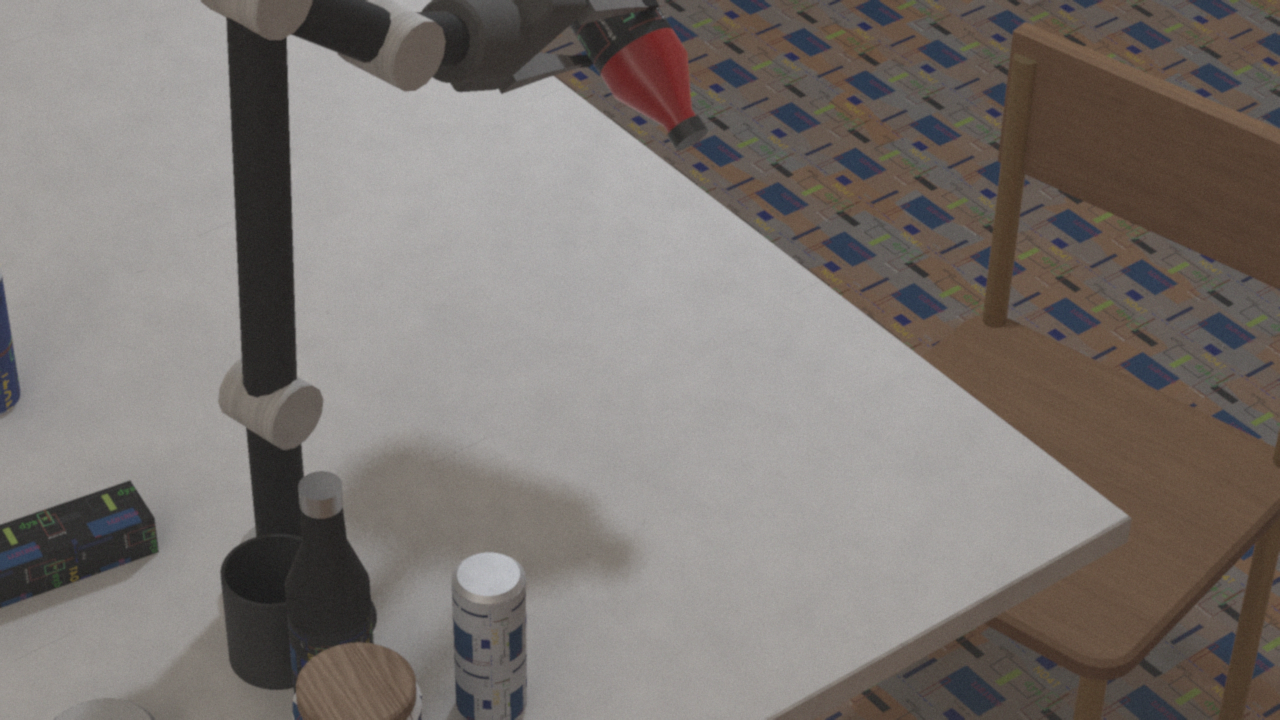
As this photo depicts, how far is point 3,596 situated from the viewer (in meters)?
2.17

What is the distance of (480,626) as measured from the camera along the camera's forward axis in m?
2.01

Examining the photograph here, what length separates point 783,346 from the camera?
7.993 ft

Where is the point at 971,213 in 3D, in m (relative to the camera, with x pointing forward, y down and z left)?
(4.196, -0.218, -0.492)

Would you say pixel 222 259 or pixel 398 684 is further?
pixel 222 259

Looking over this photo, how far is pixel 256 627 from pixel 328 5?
471 mm

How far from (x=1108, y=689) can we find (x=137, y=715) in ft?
5.54

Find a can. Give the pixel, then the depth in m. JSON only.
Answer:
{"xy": [489, 637], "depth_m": 2.019}

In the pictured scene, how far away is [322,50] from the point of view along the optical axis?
2784 mm

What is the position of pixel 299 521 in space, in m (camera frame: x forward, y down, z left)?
(2.150, 0.123, 0.259)

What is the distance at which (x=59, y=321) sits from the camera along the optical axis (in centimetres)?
244.6

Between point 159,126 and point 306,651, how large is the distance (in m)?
0.83

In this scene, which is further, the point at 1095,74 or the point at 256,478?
the point at 1095,74

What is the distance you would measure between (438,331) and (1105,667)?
82.0 centimetres

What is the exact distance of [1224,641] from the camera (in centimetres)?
350.8

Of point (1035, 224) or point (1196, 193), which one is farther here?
point (1035, 224)

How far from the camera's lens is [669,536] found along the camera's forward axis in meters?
2.25

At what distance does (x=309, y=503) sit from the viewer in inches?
76.13
